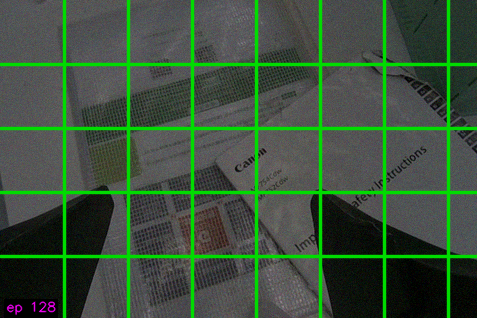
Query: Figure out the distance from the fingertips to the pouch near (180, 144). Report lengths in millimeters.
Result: ~160 mm
